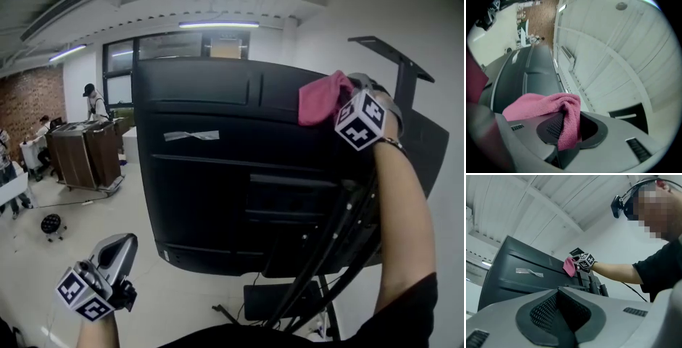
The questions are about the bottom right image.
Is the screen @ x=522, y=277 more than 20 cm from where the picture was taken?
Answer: Yes.
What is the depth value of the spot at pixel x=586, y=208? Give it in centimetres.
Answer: 133.0
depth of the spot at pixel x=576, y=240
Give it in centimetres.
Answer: 172.2
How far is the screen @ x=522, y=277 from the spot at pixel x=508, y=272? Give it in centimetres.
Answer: 5.9
